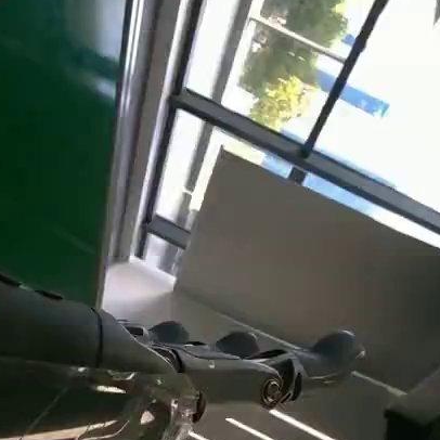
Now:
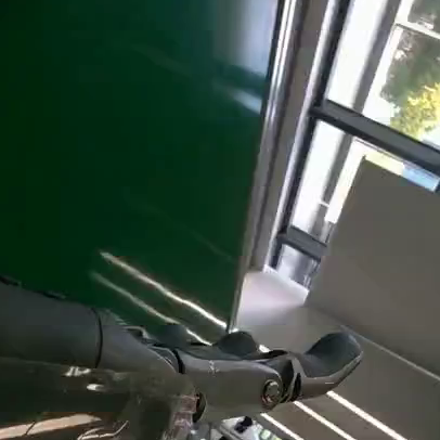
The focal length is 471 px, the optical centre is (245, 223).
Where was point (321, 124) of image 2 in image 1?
[180, 112]
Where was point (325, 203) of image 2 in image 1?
[189, 191]
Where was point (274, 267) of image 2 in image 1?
[140, 257]
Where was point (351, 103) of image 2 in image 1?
[210, 93]
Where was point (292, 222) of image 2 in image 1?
[156, 211]
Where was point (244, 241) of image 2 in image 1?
[105, 233]
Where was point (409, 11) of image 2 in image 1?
[261, 6]
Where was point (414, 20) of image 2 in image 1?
[267, 15]
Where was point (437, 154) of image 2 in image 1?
[288, 142]
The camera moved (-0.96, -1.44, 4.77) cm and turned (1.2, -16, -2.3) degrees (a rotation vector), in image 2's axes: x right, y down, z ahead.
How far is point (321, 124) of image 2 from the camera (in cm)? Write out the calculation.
Same point in image 1: (180, 112)
Lens distortion: small
Without the rotation = (180, 112) rotated by (-1.2, 16, 2.3) degrees = (317, 122)
Parallax in x = 317 - 321 = -4 px, too small to triangulate
Depth by eye ~ 319.2 cm
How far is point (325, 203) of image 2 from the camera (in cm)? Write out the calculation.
Same point in image 1: (189, 191)
Lens distortion: small
Without the rotation = (189, 191) rotated by (-1.2, 16, 2.3) degrees = (323, 201)
Parallax in x = 323 - 325 = -2 px, too small to triangulate
Depth by eye ~ 359.0 cm
